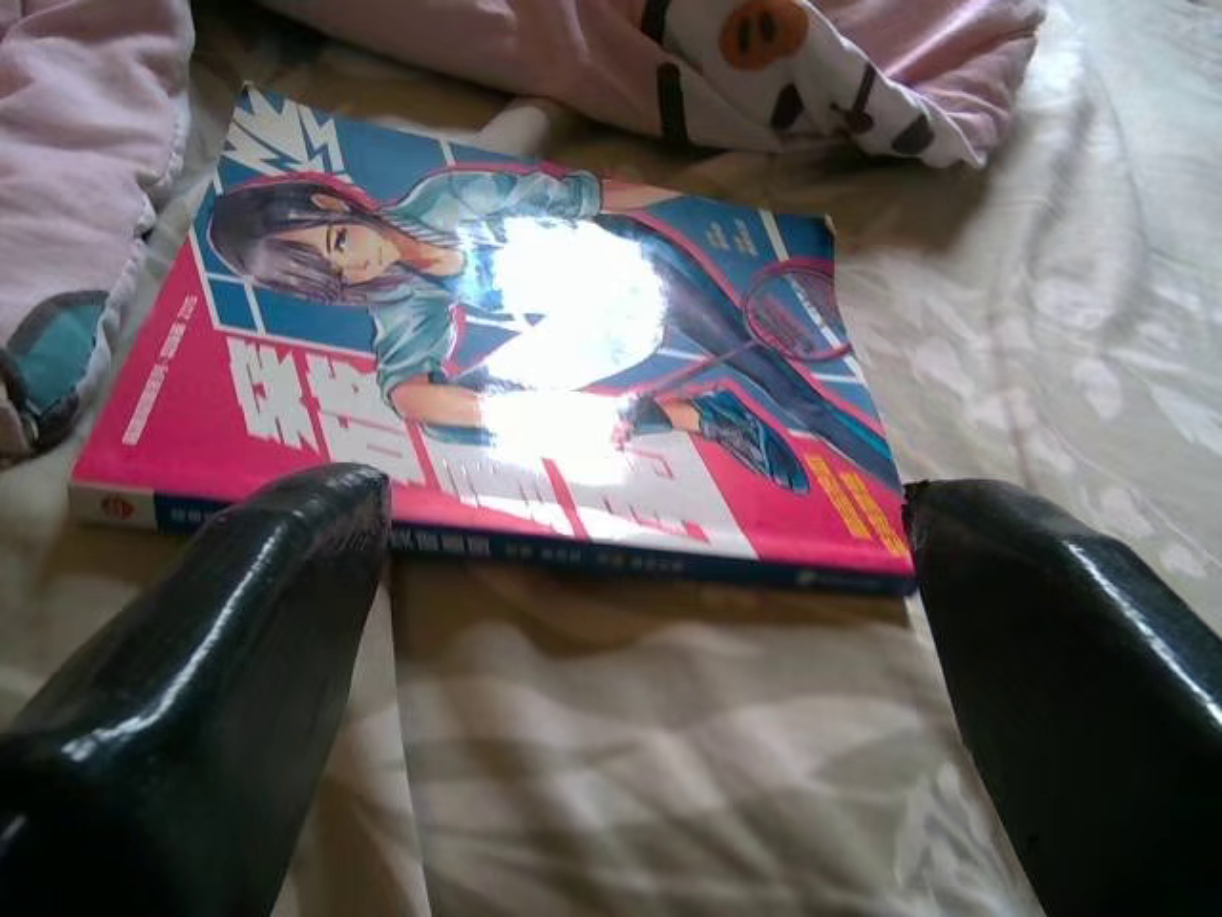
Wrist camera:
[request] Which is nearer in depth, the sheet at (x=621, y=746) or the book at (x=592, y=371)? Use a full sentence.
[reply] From the camera's viewpoint, the closer of the sheet at (x=621, y=746) and the book at (x=592, y=371) is the sheet.
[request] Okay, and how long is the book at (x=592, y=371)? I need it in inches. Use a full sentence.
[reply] A ruler laid along the book at (x=592, y=371) would read about 8.0 inches.
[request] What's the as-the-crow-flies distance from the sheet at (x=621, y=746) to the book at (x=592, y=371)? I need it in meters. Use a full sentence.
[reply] Going straight from the sheet at (x=621, y=746) to the book at (x=592, y=371) covers 0.099 meters.
